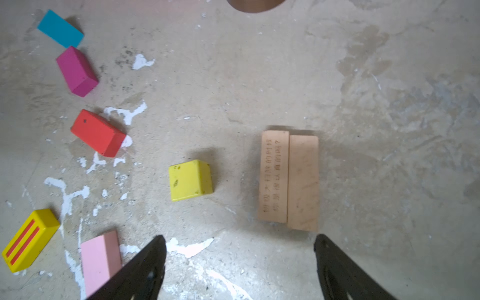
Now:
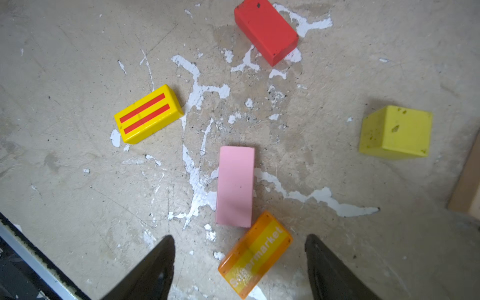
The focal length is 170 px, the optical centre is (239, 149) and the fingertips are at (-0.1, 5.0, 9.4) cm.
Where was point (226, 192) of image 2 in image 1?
[91, 281]
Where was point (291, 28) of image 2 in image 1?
[113, 125]
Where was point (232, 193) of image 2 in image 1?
[95, 279]
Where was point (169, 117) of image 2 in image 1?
[43, 235]
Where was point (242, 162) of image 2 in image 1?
[97, 251]
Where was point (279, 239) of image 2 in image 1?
out of view
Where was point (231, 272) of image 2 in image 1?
out of view
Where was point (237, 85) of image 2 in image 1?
[93, 182]
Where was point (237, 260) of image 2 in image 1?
out of view
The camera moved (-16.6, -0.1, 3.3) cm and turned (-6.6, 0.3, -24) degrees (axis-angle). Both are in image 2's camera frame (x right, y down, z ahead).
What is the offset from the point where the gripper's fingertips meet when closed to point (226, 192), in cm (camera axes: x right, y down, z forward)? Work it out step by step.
In image 1: (91, 281)
Lens distortion: small
With the camera's turn undone = (91, 281) rotated by (6.6, -0.3, 24) degrees = (63, 187)
Parallax in x = 63 − 226 = -163 px
Pixels from centre = 63 − 239 = -176 px
Depth = (focal length × move right − pixels from centre × move ahead) ÷ parallax = (170 × (-16.6) − (-176) × 3.3) ÷ (-163) = (-2822 − (-580.8)) ÷ (-163) = -2241.2 ÷ (-163) = 13.7 cm
Right of the camera ≈ -1.1 cm
Down from the camera ≈ 3.3 cm
From the fingertips = (right, down, depth) − fingertips = (-1.1, 3.3, 13.7) − (-0.1, 5.0, 9.4) = (-1.0, -1.7, 4.3) cm
Would closing now pinch that exact spot? no
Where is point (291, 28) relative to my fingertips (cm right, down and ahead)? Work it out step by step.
In image 1: (113, 125)
Lens distortion: small
With the camera's turn undone = (113, 125) rotated by (6.6, -0.3, 24) degrees = (132, 53)
Parallax in x = 132 − 291 = -159 px
Pixels from centre = 132 − 239 = -107 px
Depth = (focal length × move right − pixels from centre × move ahead) ÷ parallax = (170 × (-16.6) − (-107) × 3.3) ÷ (-159) = (-2822 − (-353.1)) ÷ (-159) = -2468.9 ÷ (-159) = 15.5 cm
Right of the camera ≈ 4.8 cm
Down from the camera ≈ -10.3 cm
From the fingertips = (right, down, depth) − fingertips = (4.8, -10.3, 15.5) − (-0.1, 5.0, 9.4) = (4.9, -15.3, 6.1) cm
Would closing now pinch that exact spot? no
